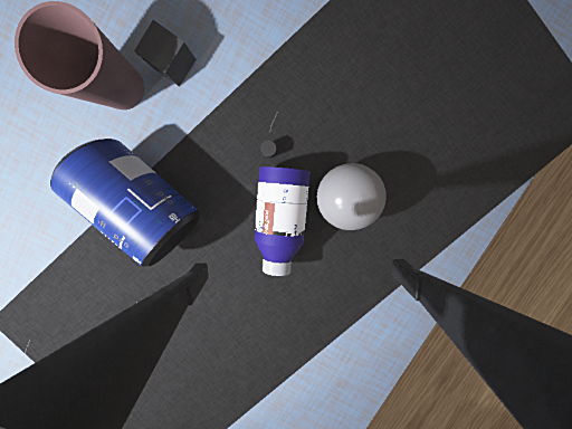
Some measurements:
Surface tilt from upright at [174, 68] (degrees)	1
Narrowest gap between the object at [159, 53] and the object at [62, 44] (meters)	0.01
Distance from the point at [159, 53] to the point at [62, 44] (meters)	0.08
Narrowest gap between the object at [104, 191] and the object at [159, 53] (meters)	0.08
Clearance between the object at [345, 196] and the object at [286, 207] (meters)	0.01
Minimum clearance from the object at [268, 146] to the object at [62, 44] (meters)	0.14
